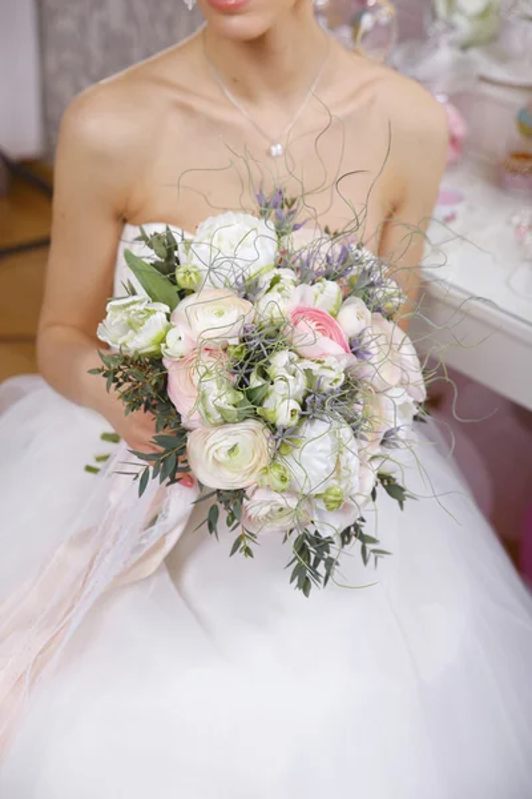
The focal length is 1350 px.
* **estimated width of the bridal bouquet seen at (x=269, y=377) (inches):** 10
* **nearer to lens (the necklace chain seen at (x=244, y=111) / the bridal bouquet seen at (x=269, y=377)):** bridal bouquet
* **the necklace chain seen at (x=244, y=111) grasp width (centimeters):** 12
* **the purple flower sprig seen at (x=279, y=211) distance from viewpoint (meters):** 1.18
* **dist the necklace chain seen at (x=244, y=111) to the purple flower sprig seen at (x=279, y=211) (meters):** 0.21
